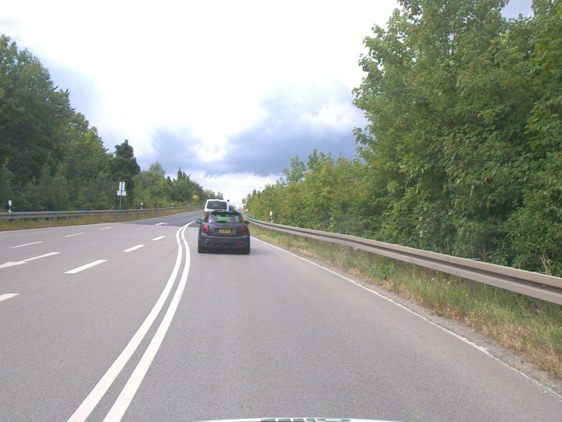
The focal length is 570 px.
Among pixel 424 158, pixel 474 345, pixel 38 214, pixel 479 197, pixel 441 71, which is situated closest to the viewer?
pixel 474 345

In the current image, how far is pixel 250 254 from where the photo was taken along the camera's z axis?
18640mm

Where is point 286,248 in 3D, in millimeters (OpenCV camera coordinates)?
(216, 1381, 21992)

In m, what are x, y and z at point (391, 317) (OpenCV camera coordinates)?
(1.57, 1.45, 8.11)

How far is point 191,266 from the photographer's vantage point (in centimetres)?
1452

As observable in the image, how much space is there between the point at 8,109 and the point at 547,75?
1431 inches

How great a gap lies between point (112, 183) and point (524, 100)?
45175mm

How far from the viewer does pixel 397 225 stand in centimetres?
1825

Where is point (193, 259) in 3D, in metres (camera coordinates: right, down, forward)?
(-2.55, 1.33, 16.59)

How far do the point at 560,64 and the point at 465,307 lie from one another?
535 centimetres

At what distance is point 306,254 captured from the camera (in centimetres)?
1892

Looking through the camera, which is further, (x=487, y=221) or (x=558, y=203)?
(x=487, y=221)

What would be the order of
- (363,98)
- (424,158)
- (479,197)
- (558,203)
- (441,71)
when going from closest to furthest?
1. (558,203)
2. (479,197)
3. (441,71)
4. (424,158)
5. (363,98)

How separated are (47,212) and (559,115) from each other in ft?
91.0

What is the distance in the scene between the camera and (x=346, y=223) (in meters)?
22.7

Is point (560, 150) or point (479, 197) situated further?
point (479, 197)

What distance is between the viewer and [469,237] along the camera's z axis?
1220 centimetres

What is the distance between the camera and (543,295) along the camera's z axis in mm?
6935

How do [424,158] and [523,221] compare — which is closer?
[523,221]

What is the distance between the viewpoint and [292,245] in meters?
22.1

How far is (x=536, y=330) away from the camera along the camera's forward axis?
6.41 metres

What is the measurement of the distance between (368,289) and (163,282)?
406 centimetres

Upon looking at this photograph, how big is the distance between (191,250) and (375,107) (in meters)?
7.55
